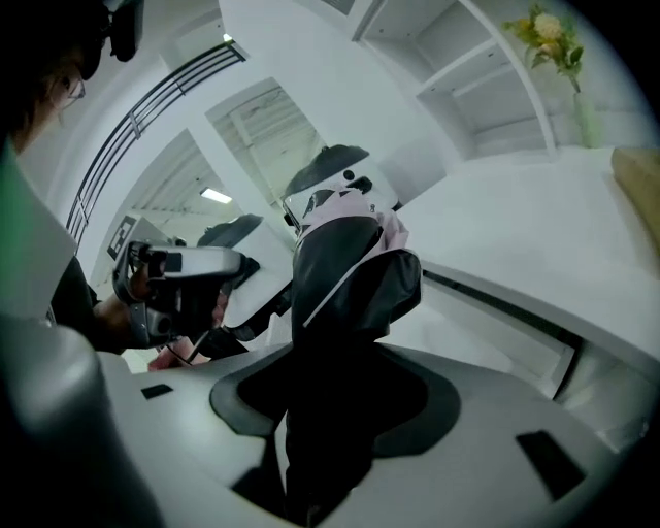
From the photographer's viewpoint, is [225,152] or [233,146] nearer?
[225,152]

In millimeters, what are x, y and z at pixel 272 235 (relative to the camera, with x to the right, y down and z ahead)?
(-296, -149, 742)

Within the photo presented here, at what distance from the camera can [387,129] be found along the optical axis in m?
0.676

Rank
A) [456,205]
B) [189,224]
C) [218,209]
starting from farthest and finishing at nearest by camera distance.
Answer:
[218,209] > [189,224] > [456,205]

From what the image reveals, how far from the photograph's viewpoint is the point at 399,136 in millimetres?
652

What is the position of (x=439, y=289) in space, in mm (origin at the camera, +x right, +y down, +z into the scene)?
(213, 47, 269)

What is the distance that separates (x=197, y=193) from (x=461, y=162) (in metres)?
3.721

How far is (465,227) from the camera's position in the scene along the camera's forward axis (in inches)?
6.58

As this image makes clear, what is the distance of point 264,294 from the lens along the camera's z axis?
720 millimetres

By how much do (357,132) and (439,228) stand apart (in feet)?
3.611

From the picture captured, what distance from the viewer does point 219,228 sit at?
0.616 m

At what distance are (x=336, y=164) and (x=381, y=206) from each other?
0.311 meters

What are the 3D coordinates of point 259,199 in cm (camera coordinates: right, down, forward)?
(-65.9, -60.0, 127.6)

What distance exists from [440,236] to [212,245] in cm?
78.5

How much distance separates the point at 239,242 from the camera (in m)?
0.648

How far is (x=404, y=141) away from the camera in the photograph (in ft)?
2.136

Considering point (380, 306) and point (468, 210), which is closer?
point (380, 306)

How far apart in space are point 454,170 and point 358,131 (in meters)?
0.825

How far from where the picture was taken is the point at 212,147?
40.84 inches

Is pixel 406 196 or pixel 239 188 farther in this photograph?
pixel 239 188

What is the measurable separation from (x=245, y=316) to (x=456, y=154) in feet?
3.504

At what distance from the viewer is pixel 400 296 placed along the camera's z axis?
96 mm

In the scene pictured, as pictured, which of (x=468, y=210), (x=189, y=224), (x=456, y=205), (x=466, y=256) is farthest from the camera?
(x=189, y=224)
